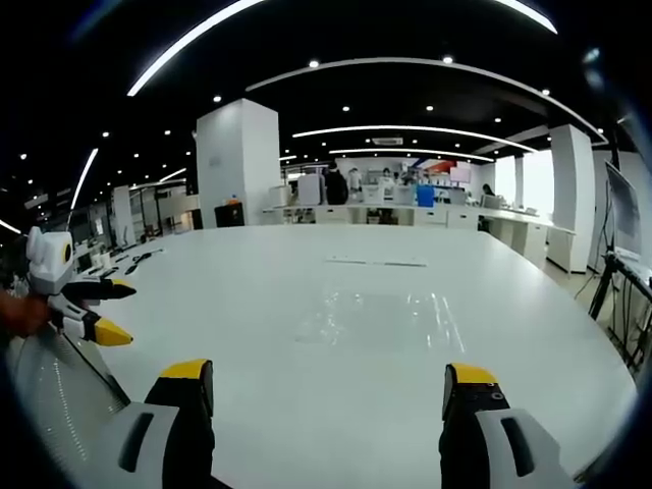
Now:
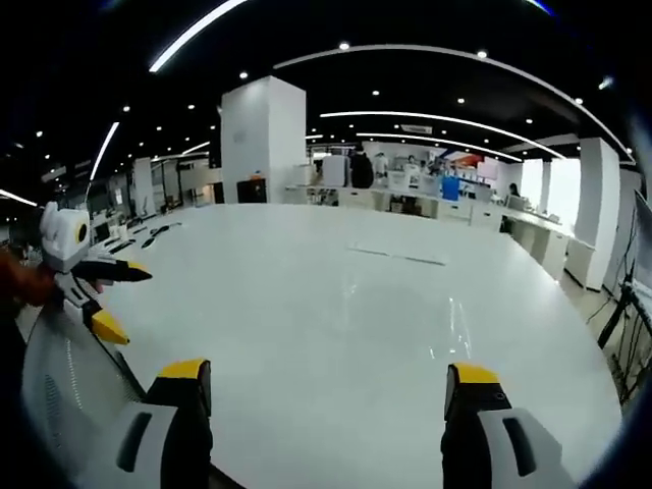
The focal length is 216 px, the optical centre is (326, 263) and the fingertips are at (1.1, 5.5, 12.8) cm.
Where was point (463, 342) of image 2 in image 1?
[451, 335]
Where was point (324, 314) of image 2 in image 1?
[309, 323]
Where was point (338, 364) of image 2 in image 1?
[328, 369]
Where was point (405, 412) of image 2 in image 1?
[403, 409]
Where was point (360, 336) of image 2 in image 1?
[347, 341]
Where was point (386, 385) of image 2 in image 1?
[379, 385]
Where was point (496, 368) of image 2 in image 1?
[492, 364]
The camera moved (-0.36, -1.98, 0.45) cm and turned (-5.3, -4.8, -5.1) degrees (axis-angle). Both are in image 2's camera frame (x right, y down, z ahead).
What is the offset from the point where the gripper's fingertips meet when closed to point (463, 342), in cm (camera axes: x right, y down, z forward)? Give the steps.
In image 1: (451, 335)
Lens distortion: too large to triangulate
Depth by eye: about 27.3 cm
Right of the camera: about 21.4 cm
Down from the camera: about 12.4 cm
Offset = (right, down, depth) - fingertips = (21.4, 12.4, 27.3) - (1.1, 5.5, 12.8) = (20.3, 6.9, 14.5) cm
Between the fingers? no
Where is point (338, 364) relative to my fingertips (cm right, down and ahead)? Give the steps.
In image 1: (328, 369)
Lens distortion: small
Corrected for the turn = (328, 369) rotated by (5.3, 4.8, 5.1) degrees = (337, 346)
Shift in y = 346 - 364 = -18 px
Pixels from centre = 346 - 263 = 83 px
Depth = (focal length * move down - pixels from centre * move ahead) / shift = (216 * (-1.98) - 83 * 0.45) / (-18) = (-427.68 - 37.35) / (-18) = -465.03 / (-18) = 25.8 cm
Right of the camera: about 1.6 cm
Down from the camera: about 13.0 cm
Offset = (right, down, depth) - fingertips = (1.6, 13.0, 25.8) - (1.1, 5.5, 12.8) = (0.5, 7.5, 13.0) cm
Between the fingers? no
